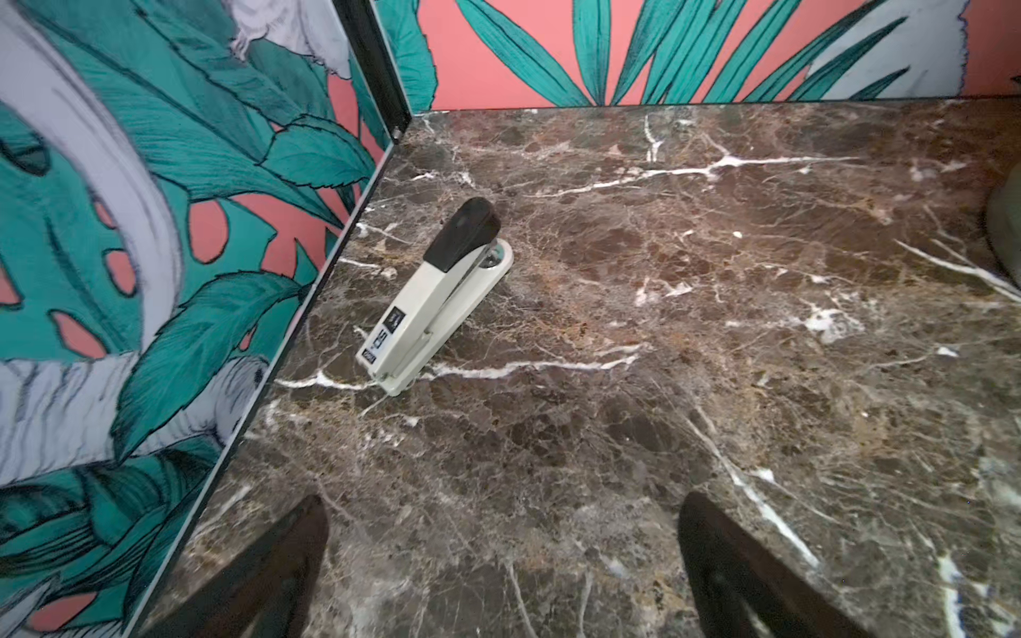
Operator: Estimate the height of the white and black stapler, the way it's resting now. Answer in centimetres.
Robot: About 5.9 centimeters
